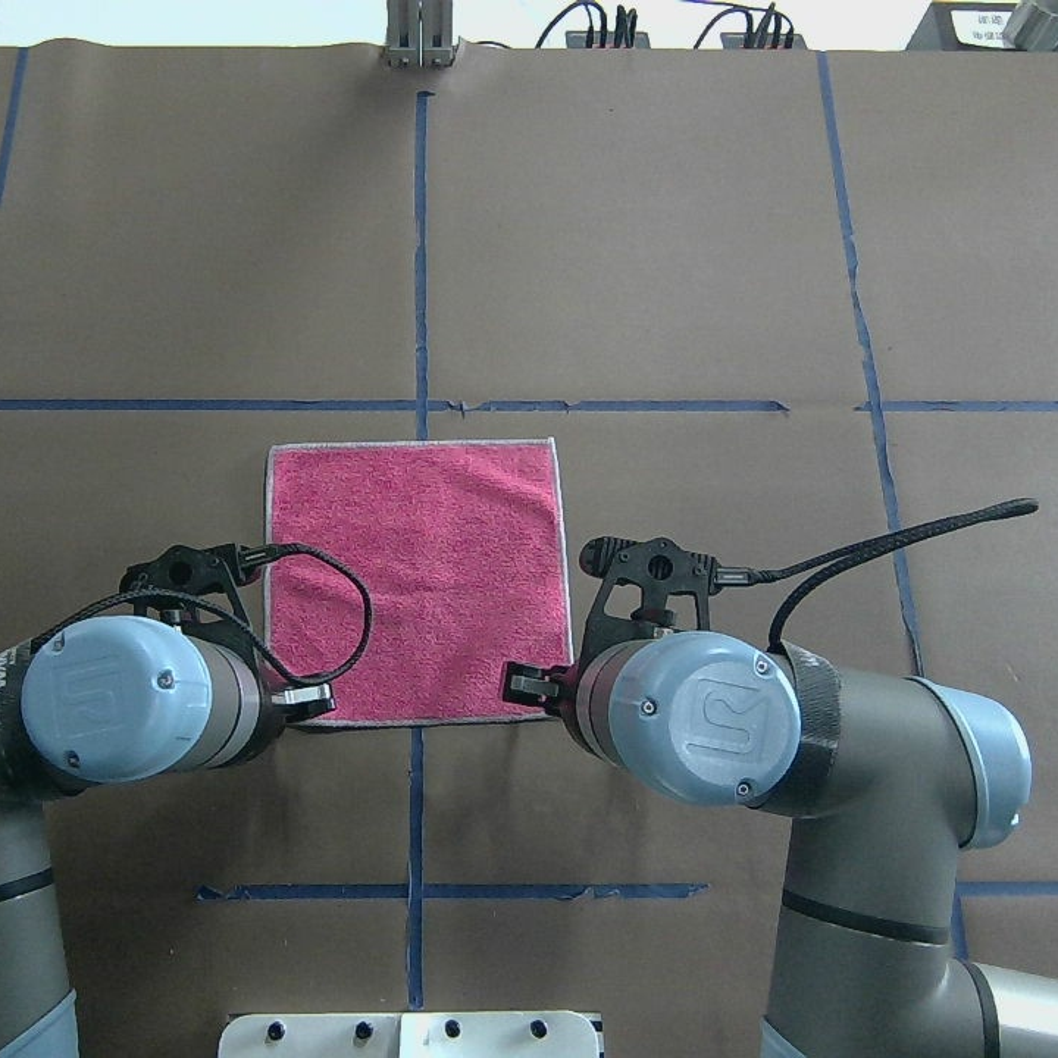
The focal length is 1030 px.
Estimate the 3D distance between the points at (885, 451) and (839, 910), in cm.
52.6
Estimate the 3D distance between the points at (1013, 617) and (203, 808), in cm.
65.9
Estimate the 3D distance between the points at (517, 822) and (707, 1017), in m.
0.187
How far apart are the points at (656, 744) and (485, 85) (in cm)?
78.9
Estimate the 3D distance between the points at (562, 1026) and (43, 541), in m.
0.551
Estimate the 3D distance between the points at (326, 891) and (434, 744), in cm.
13.3
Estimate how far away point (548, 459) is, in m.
0.882
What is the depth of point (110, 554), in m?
0.851
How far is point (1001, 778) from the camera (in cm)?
47.1
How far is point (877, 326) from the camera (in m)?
0.930
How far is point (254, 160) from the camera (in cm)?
98.8
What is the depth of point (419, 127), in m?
1.006
